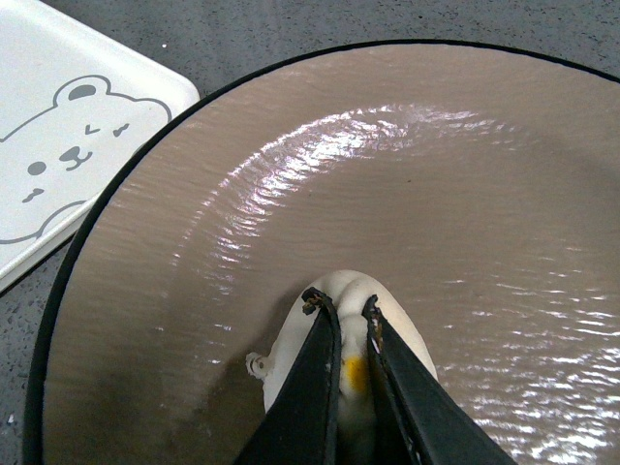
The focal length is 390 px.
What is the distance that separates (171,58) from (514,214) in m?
0.233

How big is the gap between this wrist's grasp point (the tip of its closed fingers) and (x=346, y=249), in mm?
45

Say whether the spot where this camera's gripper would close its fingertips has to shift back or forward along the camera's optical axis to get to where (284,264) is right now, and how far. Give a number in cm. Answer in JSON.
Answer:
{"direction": "forward", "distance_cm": 3.9}

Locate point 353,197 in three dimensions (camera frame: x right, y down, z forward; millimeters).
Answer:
(17, -16, 154)

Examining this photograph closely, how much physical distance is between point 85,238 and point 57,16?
25.4cm

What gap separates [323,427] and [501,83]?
0.152 meters

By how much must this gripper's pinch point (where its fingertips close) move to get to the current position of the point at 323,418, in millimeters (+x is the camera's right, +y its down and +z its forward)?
(-7, 8, -39)

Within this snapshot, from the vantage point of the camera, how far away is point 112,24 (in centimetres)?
28.9

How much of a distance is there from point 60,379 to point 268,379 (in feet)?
0.177

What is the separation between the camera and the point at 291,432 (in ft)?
0.196

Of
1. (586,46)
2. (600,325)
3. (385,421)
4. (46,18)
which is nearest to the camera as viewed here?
(385,421)

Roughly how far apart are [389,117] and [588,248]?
0.292 ft

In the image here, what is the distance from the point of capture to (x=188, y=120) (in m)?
0.147

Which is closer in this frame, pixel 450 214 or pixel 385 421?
pixel 385 421

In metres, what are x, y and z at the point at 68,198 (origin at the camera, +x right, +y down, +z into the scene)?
(-0.123, -0.020, 0.195)

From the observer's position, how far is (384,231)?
14.6 centimetres

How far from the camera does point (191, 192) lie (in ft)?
0.463

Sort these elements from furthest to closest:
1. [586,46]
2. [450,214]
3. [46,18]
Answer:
[46,18] > [586,46] > [450,214]

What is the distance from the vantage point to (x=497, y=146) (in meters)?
0.155

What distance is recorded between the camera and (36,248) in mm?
167

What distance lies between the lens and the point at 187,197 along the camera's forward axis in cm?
14.0

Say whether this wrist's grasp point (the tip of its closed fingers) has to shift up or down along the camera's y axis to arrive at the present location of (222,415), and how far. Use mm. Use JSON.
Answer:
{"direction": "down", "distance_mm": 30}

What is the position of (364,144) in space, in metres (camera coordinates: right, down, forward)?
(0.023, -0.039, 0.163)

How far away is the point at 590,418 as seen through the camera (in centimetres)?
10.7

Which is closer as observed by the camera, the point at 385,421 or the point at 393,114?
the point at 385,421

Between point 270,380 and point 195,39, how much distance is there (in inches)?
9.94

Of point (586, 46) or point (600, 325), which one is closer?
point (600, 325)
